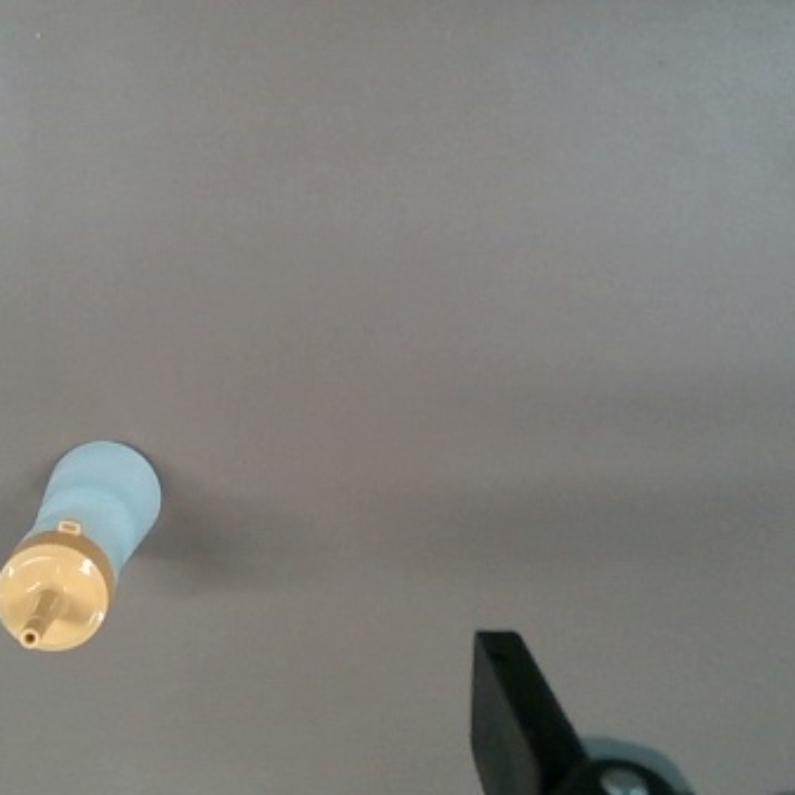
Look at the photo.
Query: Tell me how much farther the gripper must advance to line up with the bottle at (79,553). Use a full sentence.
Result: The remaining forward travel before the fingers are even with the bottle at (79,553) is 252 millimeters.
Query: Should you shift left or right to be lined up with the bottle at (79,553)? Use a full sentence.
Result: Relative to the end effector, the bottle at (79,553) falls on the left.
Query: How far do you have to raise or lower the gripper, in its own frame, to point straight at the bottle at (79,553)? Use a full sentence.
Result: For the arm to point straight at the bottle at (79,553), its up/down shift in the gripper's frame is 79 millimeters down.
